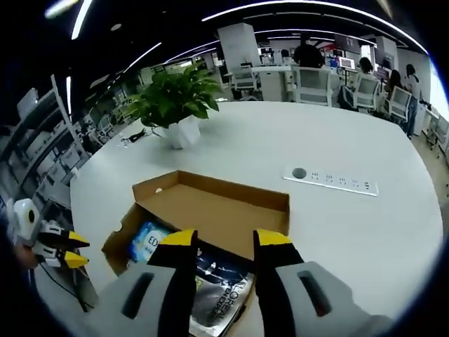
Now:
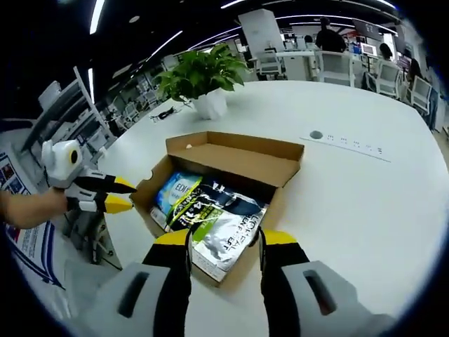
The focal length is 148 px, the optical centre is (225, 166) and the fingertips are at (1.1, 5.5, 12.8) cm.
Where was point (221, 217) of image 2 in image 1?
[202, 287]
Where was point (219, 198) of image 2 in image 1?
[197, 265]
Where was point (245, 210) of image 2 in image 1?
[226, 279]
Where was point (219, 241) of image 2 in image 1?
[204, 311]
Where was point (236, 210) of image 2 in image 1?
[217, 279]
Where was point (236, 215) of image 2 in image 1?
[217, 285]
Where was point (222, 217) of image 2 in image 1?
[203, 287]
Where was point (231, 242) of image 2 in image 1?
[216, 311]
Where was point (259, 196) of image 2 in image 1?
[238, 264]
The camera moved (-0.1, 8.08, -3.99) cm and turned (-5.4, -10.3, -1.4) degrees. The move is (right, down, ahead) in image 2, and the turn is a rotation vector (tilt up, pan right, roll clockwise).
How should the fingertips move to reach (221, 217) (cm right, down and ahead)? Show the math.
Match in image 1: (202, 287)
Lens distortion: too large to triangulate
Depth by eye ≈ 21.9 cm
Right of the camera ≈ -0.6 cm
Down from the camera ≈ 7.9 cm
From the fingertips = (right, down, depth) − fingertips = (-0.6, 7.9, 21.9) − (1.1, 5.5, 12.8) = (-1.7, 2.4, 9.1) cm
Is that point where the fingertips would close? no
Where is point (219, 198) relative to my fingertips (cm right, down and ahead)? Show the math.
Match in image 1: (197, 265)
Lens distortion: too large to triangulate
Depth by eye ≈ 24.9 cm
Right of the camera = (x − centre x) × depth ÷ focal length = (219 − 225) × 24.9 ÷ 148 = -1.0 cm
Down from the camera = (y − centre y) × depth ÷ focal length = (198 − 166) × 24.9 ÷ 148 = 5.4 cm
From the fingertips = (right, down, depth) − fingertips = (-1.0, 5.4, 24.9) − (1.1, 5.5, 12.8) = (-2.1, -0.1, 12.1) cm
Is that point where the fingertips would close? no
